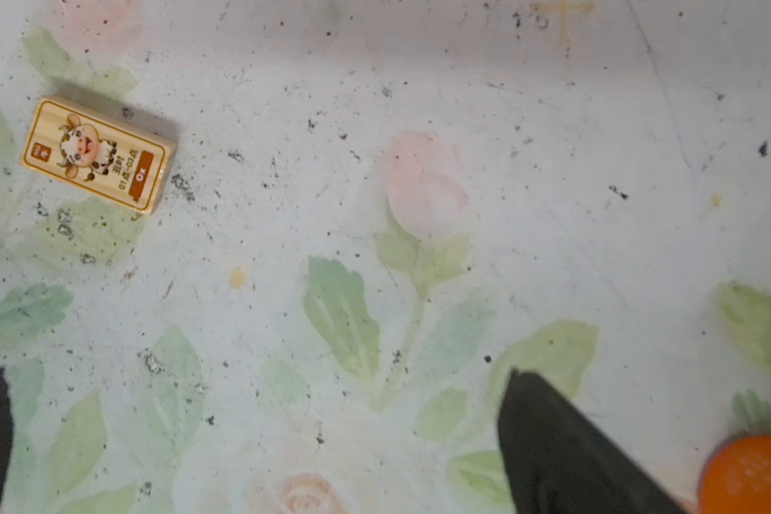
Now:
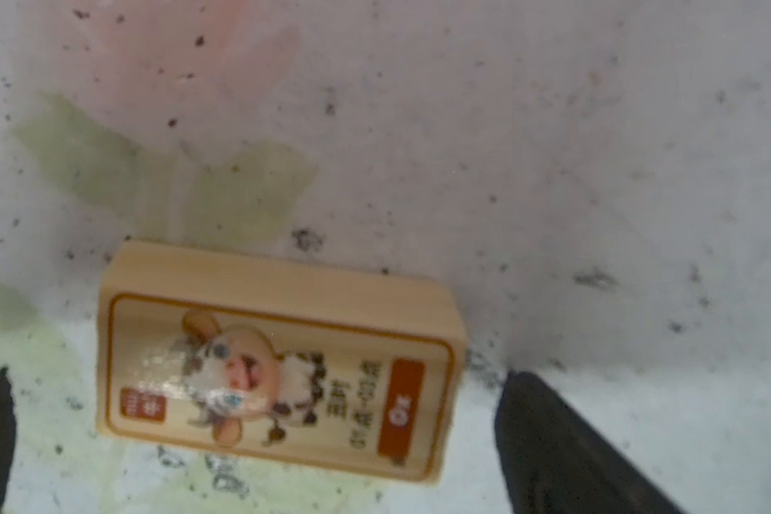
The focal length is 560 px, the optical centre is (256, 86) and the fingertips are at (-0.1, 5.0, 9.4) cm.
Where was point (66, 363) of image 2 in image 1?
[10, 148]
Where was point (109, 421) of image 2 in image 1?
[25, 156]
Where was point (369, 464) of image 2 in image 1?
[124, 199]
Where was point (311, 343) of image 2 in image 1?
[113, 137]
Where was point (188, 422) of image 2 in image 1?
[57, 164]
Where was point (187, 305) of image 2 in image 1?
[70, 111]
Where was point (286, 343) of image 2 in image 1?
[104, 135]
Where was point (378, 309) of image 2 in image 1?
[143, 133]
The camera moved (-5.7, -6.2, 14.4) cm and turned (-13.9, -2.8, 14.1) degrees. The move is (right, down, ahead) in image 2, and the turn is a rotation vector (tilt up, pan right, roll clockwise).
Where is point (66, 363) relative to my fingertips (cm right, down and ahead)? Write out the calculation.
Same point in image 1: (10, 148)
Lens distortion: small
Corrected for the turn = (10, 148) rotated by (13.9, 2.8, -14.1) degrees = (49, 66)
Disparity in y = 66 - 363 = -297 px
Pixels from centre = 66 - 86 = -20 px
Depth = (focal length * move down - pixels from centre * move ahead) / disparity = (560 * (-6.2) - (-20) * 14.4) / (-297) = (-3472 - (-288)) / (-297) = -3184 / (-297) = 10.7 cm
Right of the camera: about -3.6 cm
Down from the camera: about 4.9 cm
Offset = (right, down, depth) - fingertips = (-3.6, 4.9, 10.7) - (-0.1, 5.0, 9.4) = (-3.5, -0.1, 1.3) cm
Between the fingers? maybe
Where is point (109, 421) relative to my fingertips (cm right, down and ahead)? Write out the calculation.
Same point in image 1: (25, 156)
Lens distortion: small
Corrected for the turn = (25, 156) rotated by (13.9, 2.8, -14.1) degrees = (66, 70)
Disparity in y = 70 - 421 = -351 px
Pixels from centre = 70 - 86 = -16 px
Depth = (focal length * move down - pixels from centre * move ahead) / disparity = (560 * (-6.2) - (-16) * 14.4) / (-351) = (-3472 - (-230.4)) / (-351) = -3241.6 / (-351) = 9.2 cm
Right of the camera: about -2.4 cm
Down from the camera: about 5.1 cm
Offset = (right, down, depth) - fingertips = (-2.4, 5.1, 9.2) - (-0.1, 5.0, 9.4) = (-2.3, 0.1, -0.2) cm
Between the fingers? maybe
